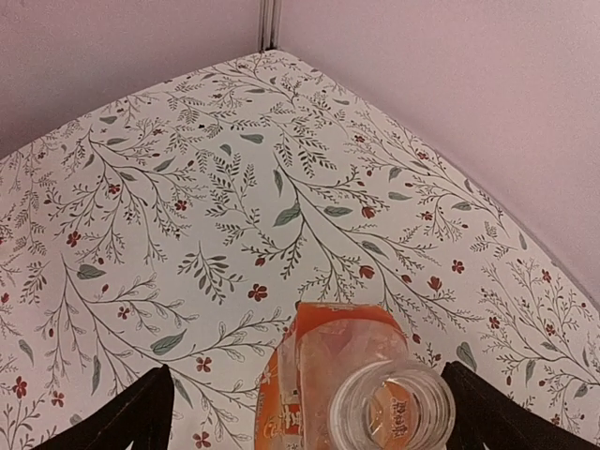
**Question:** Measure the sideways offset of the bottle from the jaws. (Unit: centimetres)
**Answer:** right: 3.0

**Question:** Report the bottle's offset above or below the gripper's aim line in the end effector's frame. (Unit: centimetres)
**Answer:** down: 0.3

